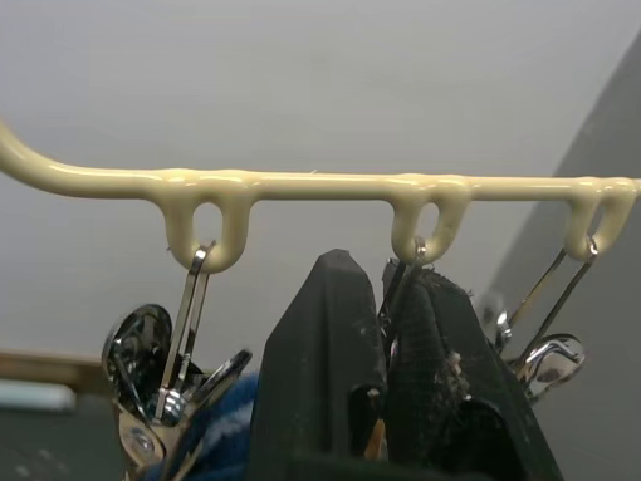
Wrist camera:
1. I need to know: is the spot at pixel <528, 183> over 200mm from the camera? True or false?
False
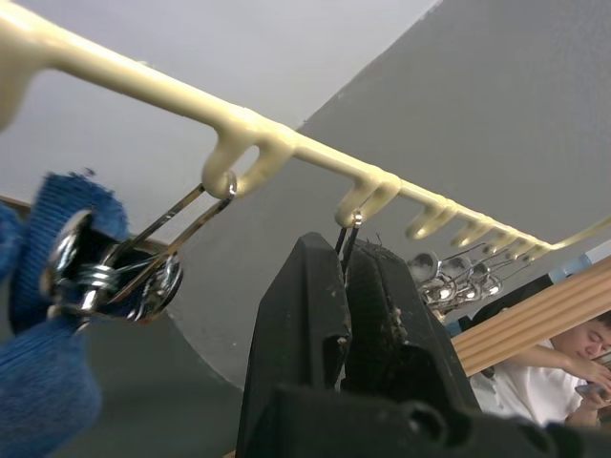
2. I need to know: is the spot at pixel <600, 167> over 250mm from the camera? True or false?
True
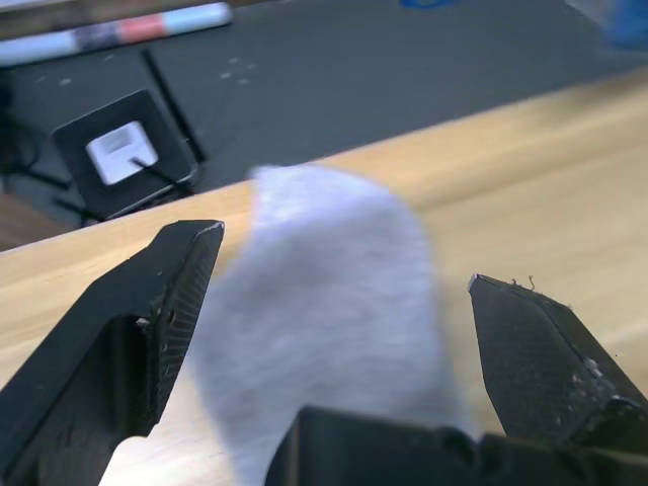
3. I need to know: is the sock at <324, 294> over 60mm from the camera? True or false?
True
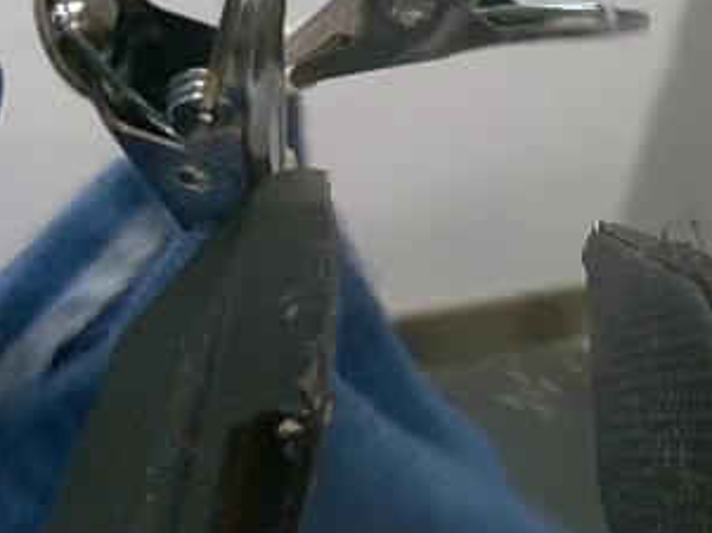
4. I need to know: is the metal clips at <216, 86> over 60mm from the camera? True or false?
True
